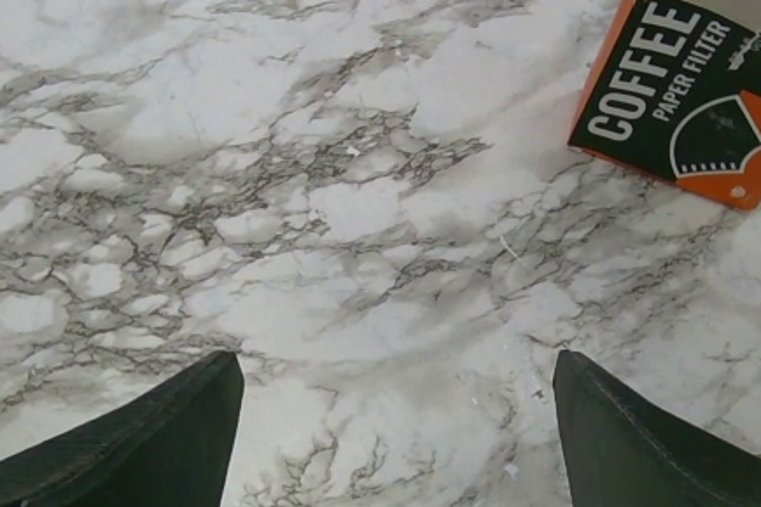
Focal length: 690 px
<question>Could you estimate how far the marble at (196, 105) is from the fingertips of the gripper? [cm] A rough figure will do.</question>
<answer>The gap is 36 centimetres.</answer>
